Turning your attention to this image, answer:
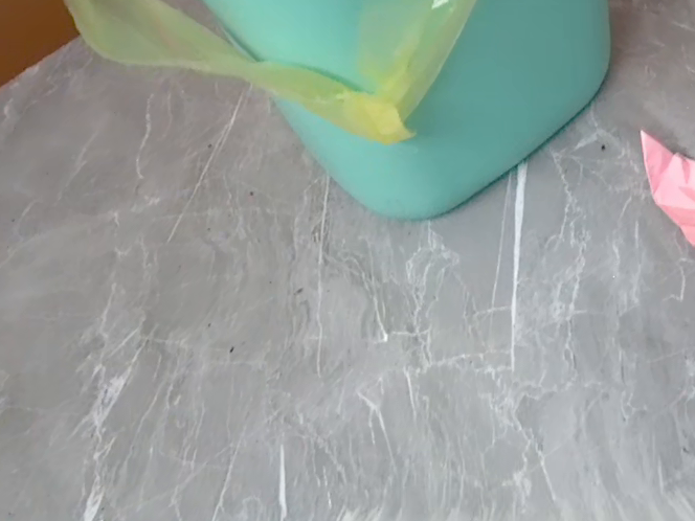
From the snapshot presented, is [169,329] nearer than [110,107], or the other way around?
[169,329]

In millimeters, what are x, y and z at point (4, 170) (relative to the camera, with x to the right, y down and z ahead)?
(-231, -63, 583)

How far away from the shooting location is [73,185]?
541mm

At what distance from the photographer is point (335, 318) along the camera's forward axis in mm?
389

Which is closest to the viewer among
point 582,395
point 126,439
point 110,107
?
point 582,395

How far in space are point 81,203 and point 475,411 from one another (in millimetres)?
319

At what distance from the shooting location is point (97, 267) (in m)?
0.485

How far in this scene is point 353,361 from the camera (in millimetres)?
370

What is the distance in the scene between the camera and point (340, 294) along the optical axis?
0.397m

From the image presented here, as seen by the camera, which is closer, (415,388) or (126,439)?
(415,388)

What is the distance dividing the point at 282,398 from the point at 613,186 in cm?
19.8

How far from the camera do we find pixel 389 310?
1.240ft

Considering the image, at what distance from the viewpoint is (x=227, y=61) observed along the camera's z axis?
29.9cm

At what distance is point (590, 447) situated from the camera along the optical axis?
0.965 feet

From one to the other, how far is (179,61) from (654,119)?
0.818ft

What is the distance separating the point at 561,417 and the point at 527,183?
0.132 meters

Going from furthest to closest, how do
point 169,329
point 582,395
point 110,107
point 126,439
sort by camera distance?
point 110,107 → point 169,329 → point 126,439 → point 582,395

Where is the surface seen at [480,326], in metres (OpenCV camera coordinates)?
(0.067, 0.031, 0.349)

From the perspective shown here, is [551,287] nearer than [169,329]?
Yes

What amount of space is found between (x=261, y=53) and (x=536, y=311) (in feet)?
0.548

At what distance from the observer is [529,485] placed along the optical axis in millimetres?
298

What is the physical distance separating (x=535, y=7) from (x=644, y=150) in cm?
8.7

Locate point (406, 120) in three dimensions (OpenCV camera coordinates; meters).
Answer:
(0.028, -0.060, 0.323)
